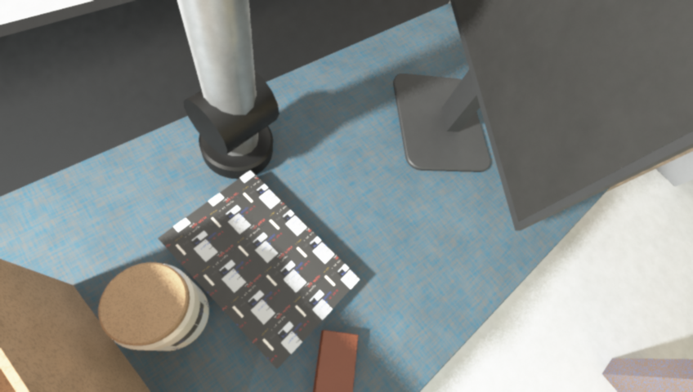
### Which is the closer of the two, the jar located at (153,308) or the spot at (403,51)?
jar located at (153,308)

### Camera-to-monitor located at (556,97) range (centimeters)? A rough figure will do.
40

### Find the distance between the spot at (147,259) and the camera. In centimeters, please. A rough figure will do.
48

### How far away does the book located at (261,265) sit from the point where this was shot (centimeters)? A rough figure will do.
48

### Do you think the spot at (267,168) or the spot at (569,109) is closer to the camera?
spot at (569,109)

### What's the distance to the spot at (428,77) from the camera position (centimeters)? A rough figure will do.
72

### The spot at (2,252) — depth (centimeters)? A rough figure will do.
44

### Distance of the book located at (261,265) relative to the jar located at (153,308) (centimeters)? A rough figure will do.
16

